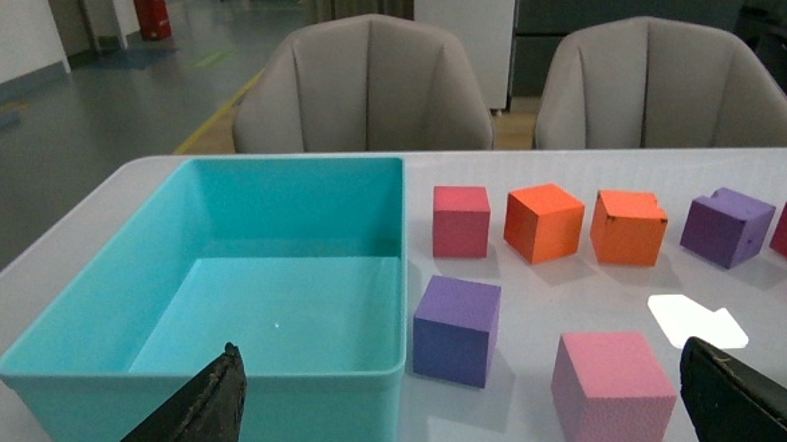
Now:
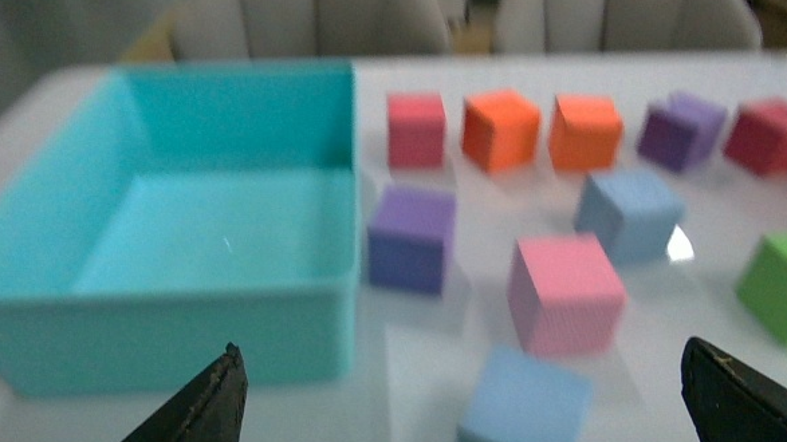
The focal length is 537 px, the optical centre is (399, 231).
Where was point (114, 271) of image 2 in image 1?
[169, 349]
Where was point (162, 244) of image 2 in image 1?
[215, 324]
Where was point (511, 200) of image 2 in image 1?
[555, 292]
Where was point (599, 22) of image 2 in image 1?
[640, 117]
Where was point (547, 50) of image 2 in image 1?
[589, 146]
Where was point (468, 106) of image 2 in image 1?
[512, 199]
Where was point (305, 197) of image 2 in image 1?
[352, 283]
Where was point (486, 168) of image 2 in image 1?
[529, 259]
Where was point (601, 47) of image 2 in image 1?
[641, 142]
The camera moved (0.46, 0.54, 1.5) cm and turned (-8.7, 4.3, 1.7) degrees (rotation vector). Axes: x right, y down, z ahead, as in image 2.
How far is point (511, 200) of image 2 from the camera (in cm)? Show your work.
Match in image 1: (555, 292)
Lens distortion: small
With the camera's turn undone = (555, 292) rotated by (8.7, -4.3, -1.7) degrees = (512, 206)
Shift in y = 206 - 200 = 6 px, too small to triangulate
Depth ≈ 53.1 cm
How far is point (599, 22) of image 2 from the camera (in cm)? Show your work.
Match in image 1: (640, 117)
Lens distortion: small
With the camera's turn undone = (640, 117) rotated by (8.7, -4.3, -1.7) degrees = (598, 26)
Shift in y = 26 - 22 = 4 px, too small to triangulate
Depth ≈ 99.3 cm
